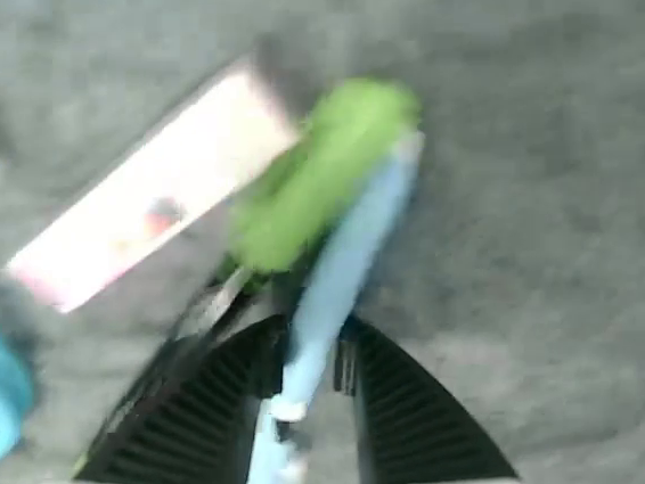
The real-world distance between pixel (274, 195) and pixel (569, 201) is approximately six centimetres.
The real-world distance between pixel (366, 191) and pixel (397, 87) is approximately two centimetres.
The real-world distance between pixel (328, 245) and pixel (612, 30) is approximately seven centimetres.
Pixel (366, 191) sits ten centimetres from the camera.
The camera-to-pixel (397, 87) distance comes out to ten centimetres.
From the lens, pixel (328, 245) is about eleven centimetres away.
